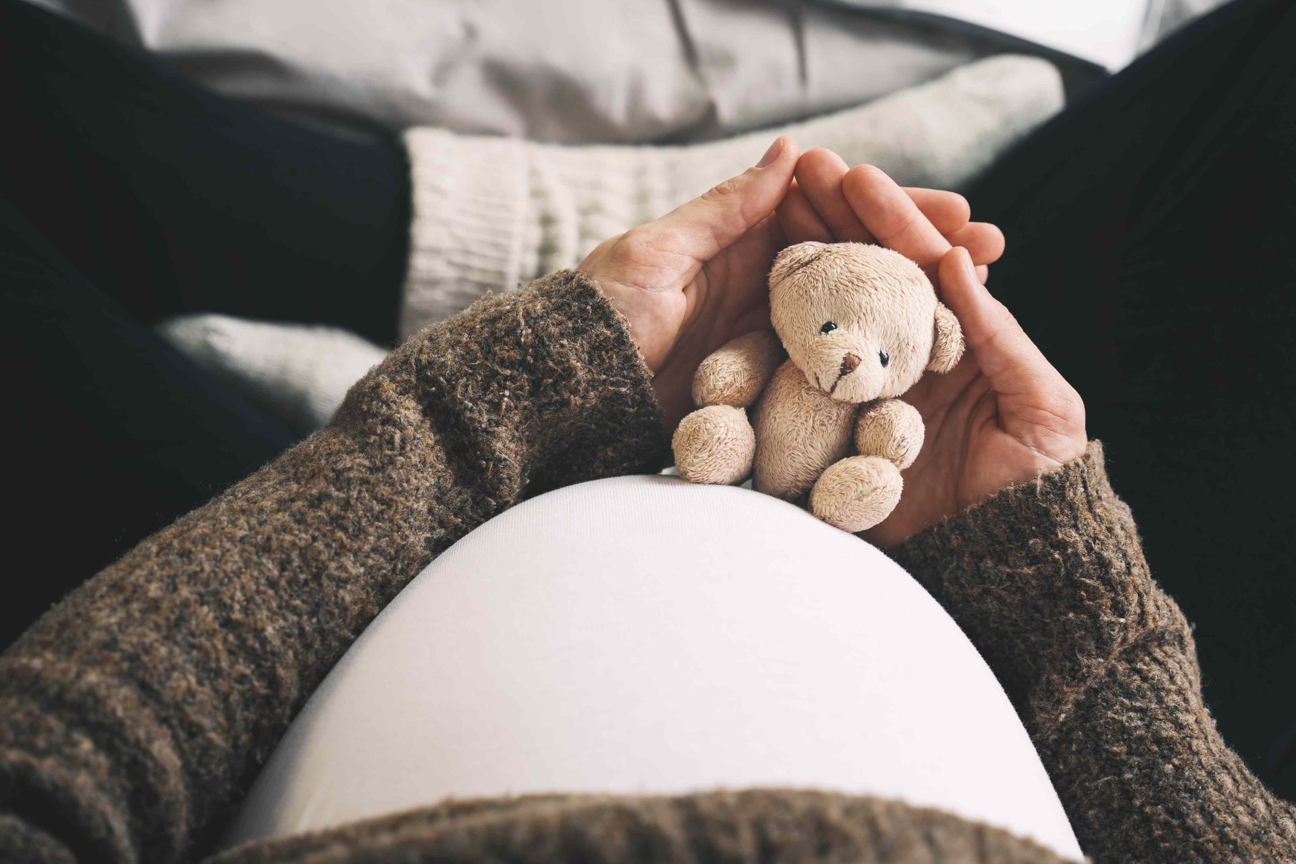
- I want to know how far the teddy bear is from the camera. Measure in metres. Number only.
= 0.335
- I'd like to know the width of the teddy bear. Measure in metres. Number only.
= 0.071
